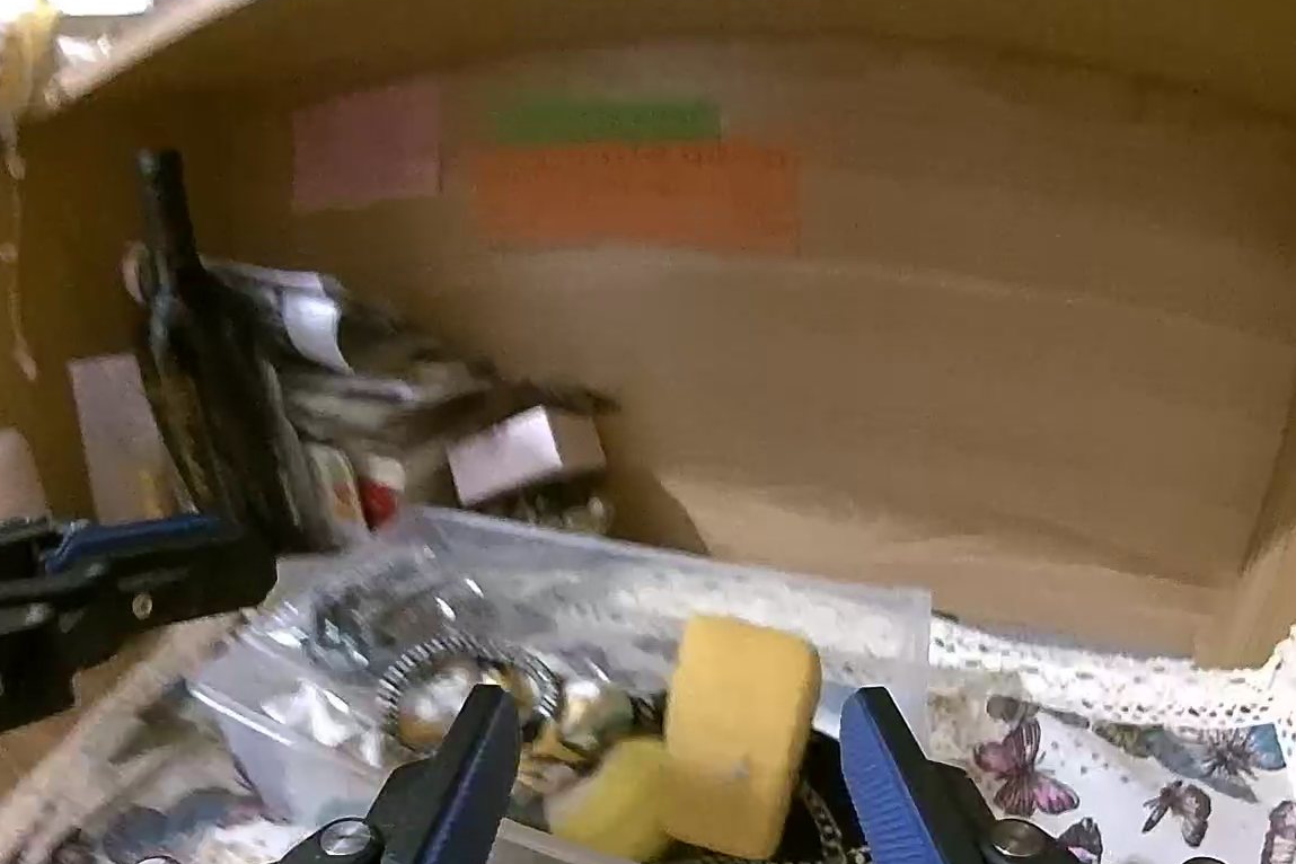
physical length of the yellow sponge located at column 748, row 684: 64 millimeters
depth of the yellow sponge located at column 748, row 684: 188 millimeters
